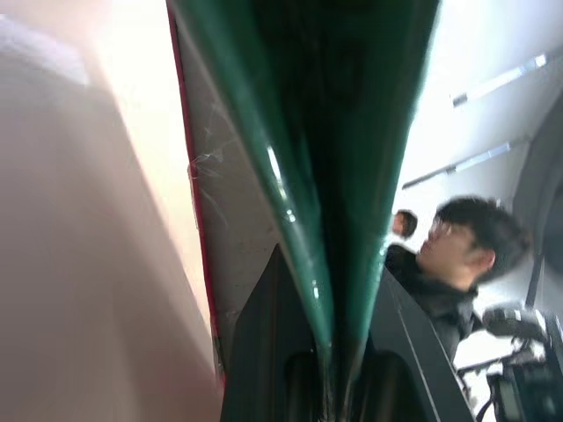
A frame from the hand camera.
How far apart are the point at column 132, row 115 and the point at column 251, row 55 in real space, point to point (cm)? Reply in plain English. I get 19.5 cm.
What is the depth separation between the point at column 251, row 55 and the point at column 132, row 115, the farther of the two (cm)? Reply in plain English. 16.8 cm behind.
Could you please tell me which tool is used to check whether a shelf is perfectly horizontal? A spirit level
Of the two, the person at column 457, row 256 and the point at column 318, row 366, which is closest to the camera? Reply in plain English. The point at column 318, row 366 is nearer.
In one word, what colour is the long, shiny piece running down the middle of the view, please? Green
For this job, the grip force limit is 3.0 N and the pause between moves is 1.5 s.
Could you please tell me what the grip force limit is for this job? The grip force limit is 3.0 N.
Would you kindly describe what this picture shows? A wide-angle, tilted view shows shiny green pieces above dark gripper parts, a large pale surface on the left, and a person in dark clothing on the right in a bright room.
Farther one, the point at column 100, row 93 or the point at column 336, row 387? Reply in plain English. The point at column 100, row 93 is further.
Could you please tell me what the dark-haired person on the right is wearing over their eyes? A pair of glasses
